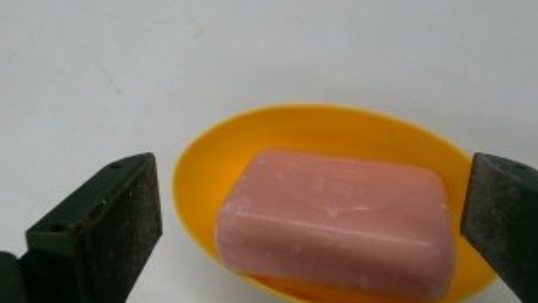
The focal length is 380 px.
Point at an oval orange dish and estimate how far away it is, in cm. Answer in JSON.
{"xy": [324, 128], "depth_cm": 15.9}
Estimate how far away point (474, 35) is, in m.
0.21
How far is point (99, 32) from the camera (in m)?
0.30
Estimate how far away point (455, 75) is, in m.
0.21
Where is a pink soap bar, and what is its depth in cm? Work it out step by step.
Pixel: (333, 220)
Opposite edges: (225, 202), (452, 239)
Size in the image = sqrt((452 - 225)^2 + (239 - 202)^2) = 230 px
True size: about 7.2 cm
Distance from the camera = focal length * true size / size in the image = 380 * 7.2 / 230 = 11.9 cm
